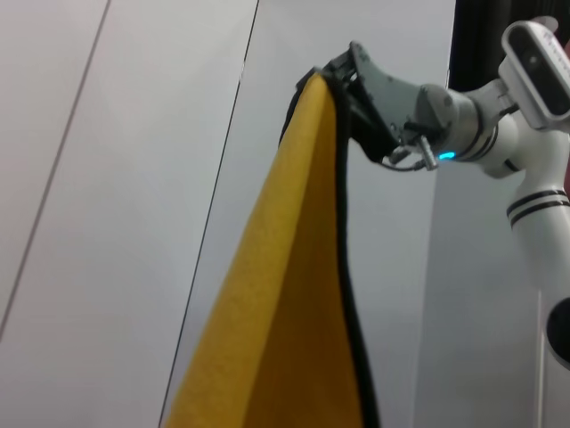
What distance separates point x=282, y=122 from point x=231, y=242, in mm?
Best guess: 245 millimeters.
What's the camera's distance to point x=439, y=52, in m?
0.987 meters from the camera.
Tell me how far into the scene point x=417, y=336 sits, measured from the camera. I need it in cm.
83.7 centimeters.
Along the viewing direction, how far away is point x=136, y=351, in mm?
Approximately 788 millimeters.
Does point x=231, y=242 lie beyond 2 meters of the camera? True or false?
False.
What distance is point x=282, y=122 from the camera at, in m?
Its depth is about 1.007 meters.
